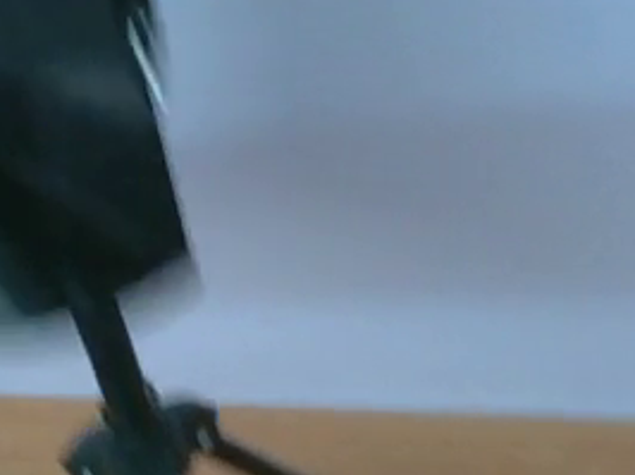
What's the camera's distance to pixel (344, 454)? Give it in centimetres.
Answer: Roughly 76.5 cm.
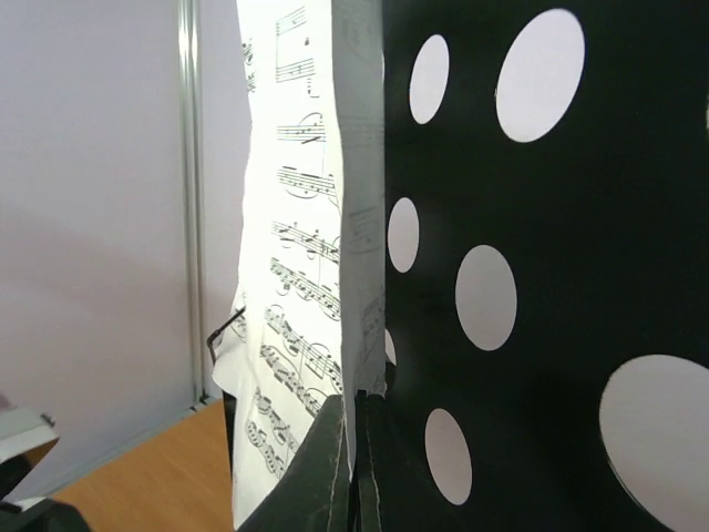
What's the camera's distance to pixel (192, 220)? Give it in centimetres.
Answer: Roughly 90.2 cm.
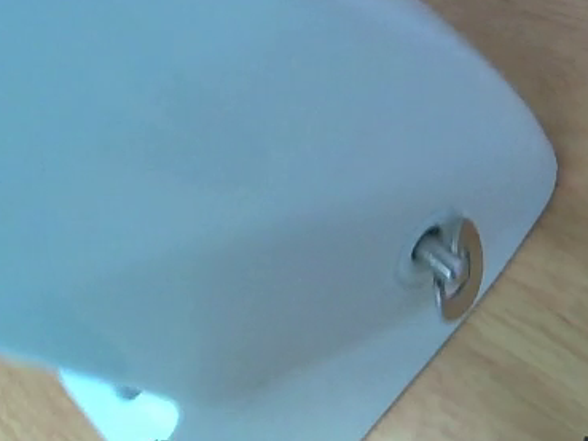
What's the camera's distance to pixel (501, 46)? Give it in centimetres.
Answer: Roughly 16.3 cm.
